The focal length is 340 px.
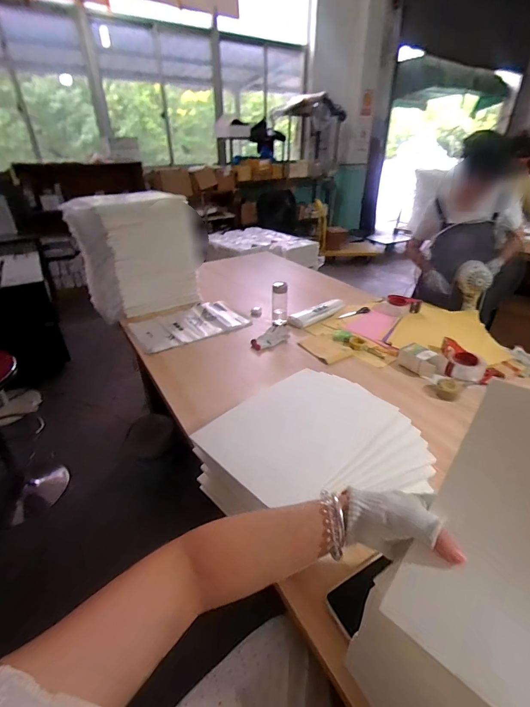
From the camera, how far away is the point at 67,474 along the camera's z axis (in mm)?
1833

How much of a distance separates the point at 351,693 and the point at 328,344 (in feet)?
3.255

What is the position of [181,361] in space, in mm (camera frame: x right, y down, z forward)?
(-298, 28, 1204)

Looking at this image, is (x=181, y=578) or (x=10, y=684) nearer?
(x=10, y=684)

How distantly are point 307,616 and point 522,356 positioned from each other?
3.660 ft

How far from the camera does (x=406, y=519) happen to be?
33.0 centimetres

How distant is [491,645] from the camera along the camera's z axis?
29.9 cm

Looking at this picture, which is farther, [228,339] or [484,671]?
[228,339]

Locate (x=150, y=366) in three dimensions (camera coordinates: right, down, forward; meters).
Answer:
(-0.385, 0.043, 1.134)

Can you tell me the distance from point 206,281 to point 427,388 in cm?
119.2

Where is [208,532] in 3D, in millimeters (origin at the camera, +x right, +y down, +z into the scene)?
(-60, 191, 358)

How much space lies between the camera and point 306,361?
1.246 metres

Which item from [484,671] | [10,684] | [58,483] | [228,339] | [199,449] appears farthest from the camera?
[58,483]

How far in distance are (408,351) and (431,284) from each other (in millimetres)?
779

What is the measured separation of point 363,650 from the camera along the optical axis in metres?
0.499

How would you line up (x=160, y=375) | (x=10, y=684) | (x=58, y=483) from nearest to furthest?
(x=10, y=684), (x=160, y=375), (x=58, y=483)

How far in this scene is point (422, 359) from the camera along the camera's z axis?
3.664 ft

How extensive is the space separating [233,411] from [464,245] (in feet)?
5.250

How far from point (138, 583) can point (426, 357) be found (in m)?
1.064

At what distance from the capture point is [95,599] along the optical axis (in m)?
0.272

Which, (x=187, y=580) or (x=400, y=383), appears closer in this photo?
(x=187, y=580)

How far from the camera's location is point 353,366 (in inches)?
47.59

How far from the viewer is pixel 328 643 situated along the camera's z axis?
548mm
